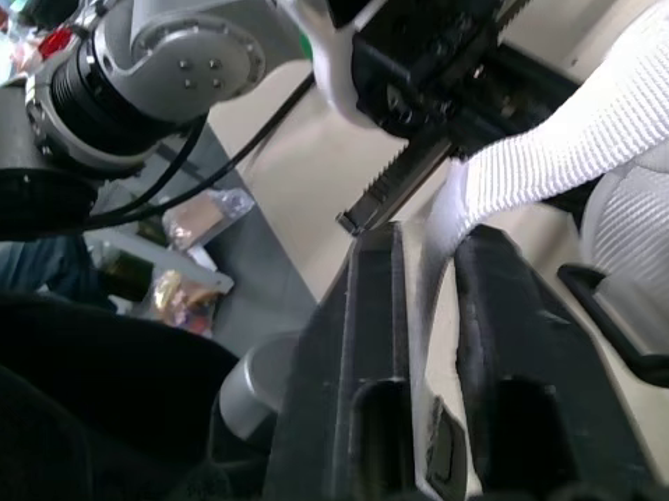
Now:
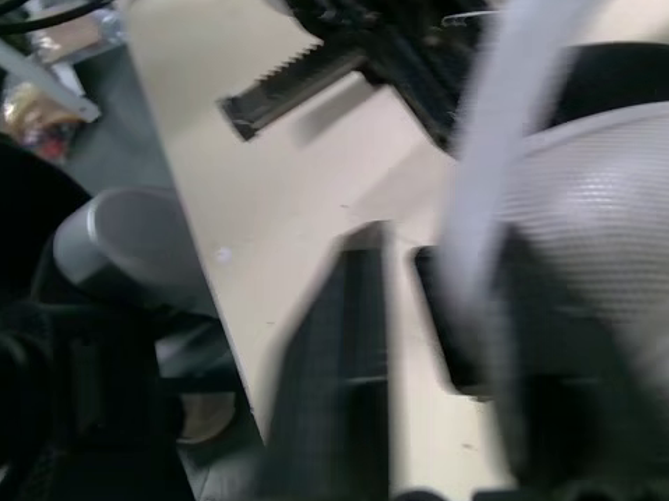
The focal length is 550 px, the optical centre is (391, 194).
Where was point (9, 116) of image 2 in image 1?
[159, 304]
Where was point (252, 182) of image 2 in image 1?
hidden
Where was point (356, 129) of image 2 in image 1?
hidden
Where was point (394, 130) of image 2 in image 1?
hidden
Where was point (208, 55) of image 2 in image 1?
[323, 187]
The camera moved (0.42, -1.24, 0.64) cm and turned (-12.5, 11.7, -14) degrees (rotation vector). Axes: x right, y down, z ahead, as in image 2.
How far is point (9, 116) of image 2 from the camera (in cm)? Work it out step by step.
Match in image 1: (159, 304)
Lens distortion: too large to triangulate
Estimated depth ~ 136.9 cm
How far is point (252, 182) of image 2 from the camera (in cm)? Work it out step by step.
Match in image 1: hidden, so can't triangulate
Estimated depth ~ 21.5 cm
